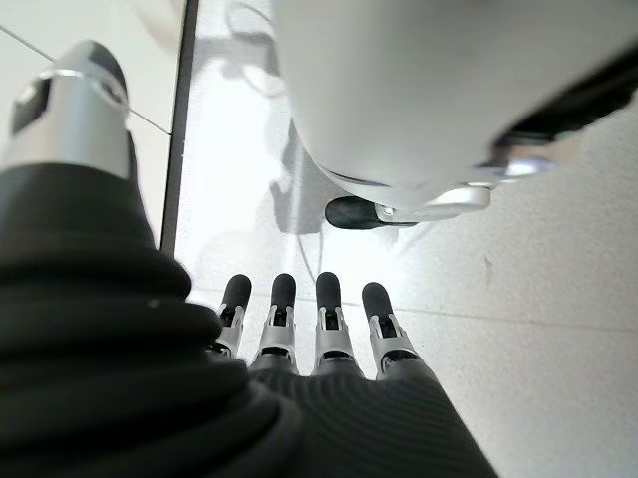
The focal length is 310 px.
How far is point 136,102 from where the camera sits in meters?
0.49

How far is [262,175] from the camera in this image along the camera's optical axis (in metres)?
0.63

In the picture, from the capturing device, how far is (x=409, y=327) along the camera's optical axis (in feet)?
2.00

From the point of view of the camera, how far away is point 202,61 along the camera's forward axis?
2.135 ft

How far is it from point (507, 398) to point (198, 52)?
891 millimetres

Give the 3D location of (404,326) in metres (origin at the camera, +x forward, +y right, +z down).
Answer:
(0.609, 0.203, 0.201)

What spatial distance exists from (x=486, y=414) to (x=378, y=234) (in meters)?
0.38

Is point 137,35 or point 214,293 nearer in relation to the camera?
point 137,35

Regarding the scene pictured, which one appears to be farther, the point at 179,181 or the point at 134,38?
the point at 179,181

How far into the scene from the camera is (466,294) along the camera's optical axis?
60.5 centimetres

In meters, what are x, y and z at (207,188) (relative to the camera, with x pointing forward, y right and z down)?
(0.636, -0.183, -0.067)

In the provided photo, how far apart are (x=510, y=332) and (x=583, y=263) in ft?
0.60

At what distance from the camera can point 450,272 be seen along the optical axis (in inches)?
23.99

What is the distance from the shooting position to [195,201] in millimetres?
635

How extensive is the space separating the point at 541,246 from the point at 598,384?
0.26m

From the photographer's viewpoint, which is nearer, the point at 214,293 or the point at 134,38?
the point at 134,38

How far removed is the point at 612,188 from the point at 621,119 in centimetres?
13.1

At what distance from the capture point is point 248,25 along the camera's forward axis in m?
0.65

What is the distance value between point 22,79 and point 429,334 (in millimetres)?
694

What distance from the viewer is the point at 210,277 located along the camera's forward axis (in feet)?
2.05

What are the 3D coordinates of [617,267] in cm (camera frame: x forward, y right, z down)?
(58.6, 57.9, 8.3)
